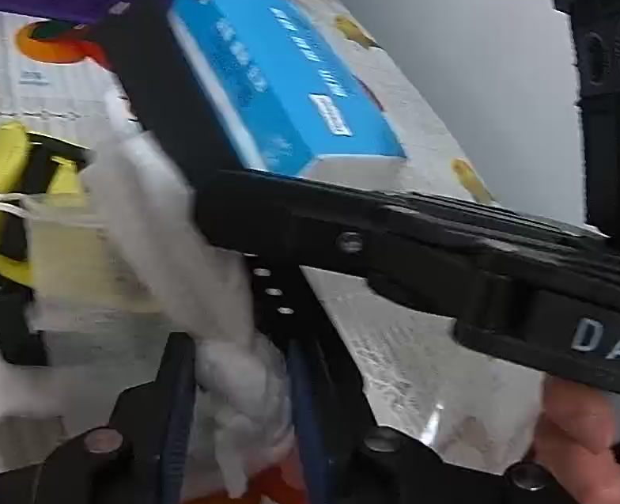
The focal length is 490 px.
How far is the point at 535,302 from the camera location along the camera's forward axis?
3.08 inches

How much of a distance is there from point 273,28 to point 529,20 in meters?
0.50

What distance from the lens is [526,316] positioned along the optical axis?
0.260ft

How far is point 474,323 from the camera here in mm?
80

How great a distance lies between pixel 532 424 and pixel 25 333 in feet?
1.05

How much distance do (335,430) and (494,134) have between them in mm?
654

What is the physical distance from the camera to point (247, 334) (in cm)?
12.2

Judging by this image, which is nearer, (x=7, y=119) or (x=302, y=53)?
(x=7, y=119)

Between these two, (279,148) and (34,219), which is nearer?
(34,219)

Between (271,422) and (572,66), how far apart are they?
639 mm

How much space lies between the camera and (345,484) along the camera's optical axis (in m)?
0.07

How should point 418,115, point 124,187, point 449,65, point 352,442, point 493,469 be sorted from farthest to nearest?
point 449,65 > point 418,115 > point 493,469 > point 124,187 > point 352,442

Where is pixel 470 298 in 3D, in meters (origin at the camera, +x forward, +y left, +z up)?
(0.079, -0.027, -0.008)

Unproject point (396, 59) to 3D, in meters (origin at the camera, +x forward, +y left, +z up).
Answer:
(0.718, -0.143, 0.299)

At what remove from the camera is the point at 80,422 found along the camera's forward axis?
0.14 m

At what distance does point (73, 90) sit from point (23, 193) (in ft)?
0.33

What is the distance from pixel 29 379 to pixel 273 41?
208mm

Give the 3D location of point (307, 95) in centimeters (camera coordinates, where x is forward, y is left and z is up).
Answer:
(23.4, 0.0, 7.8)

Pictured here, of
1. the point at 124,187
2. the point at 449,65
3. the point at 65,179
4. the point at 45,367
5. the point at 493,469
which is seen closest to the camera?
the point at 124,187

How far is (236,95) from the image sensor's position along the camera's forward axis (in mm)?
243

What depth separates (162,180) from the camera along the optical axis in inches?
4.40

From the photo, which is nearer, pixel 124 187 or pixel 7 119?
pixel 124 187

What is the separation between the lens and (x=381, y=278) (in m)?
0.10
